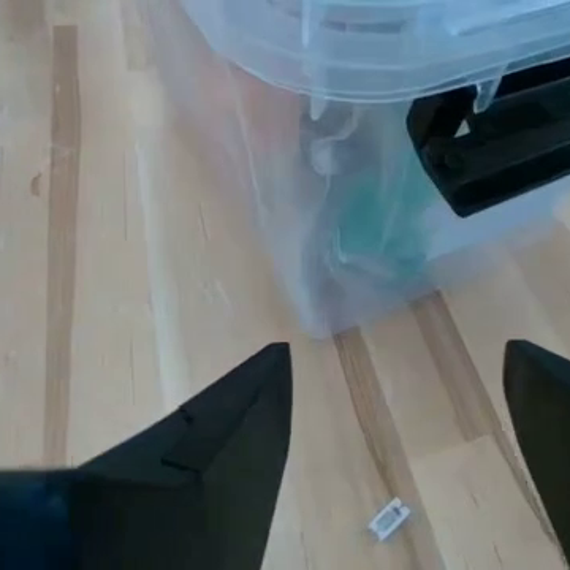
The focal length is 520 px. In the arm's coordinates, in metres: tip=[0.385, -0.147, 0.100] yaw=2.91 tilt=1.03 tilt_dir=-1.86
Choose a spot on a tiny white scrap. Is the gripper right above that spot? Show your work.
Tiny white scrap: pixel (387, 518)
Spot straight below the gripper: (349, 511)
Offset right in the image ≈ 0.014 m
Offset up in the image ≈ -0.003 m
Image right, in the arm's axes = (cos(yaw), sin(yaw)) = (cos(2.91), sin(2.91)) = (-0.973, 0.230)
Image up, in the arm's axes = (-sin(yaw), cos(yaw)) = (-0.230, -0.973)
Move = offset right · image right + offset up · image up = 0.014 · (-0.973, 0.230) + (-0.003) · (-0.230, -0.973) = (-0.013, 0.006) m
New position = tip + move = (0.385, -0.147) + (-0.013, 0.006) = (0.372, -0.141) m
Distance to move = √((-0.013)² + 0.006²) = 0.014 m
Lined up (within 0.02 m)? 0.014 < 0.02, so yes
